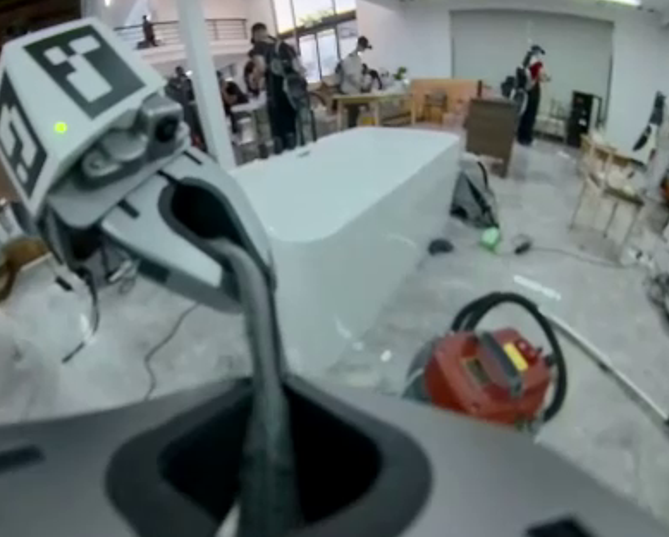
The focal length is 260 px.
How distant is the vacuum @ 499,374 from the spot at 485,388? (in cm) Number only.
3.6
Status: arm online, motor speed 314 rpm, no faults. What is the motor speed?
The motor speed is 314 rpm.
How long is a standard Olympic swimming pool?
A standard Olympic swimming pool is 50 metres long.
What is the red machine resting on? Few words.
On the pale floor
Who's closer to the camera, the vacuum @ 499,374 or the spot at 116,357?
vacuum @ 499,374
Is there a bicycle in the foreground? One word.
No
How far are the spot at 432,369 and the spot at 389,262 from each other? (in cm) Number only.
55.9
So how far away from us is the spot at 389,262 in this picture? (in cm) Number only.
100.1
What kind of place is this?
It is a large, bright indoor room with a pale floor, tables and several people in the background.
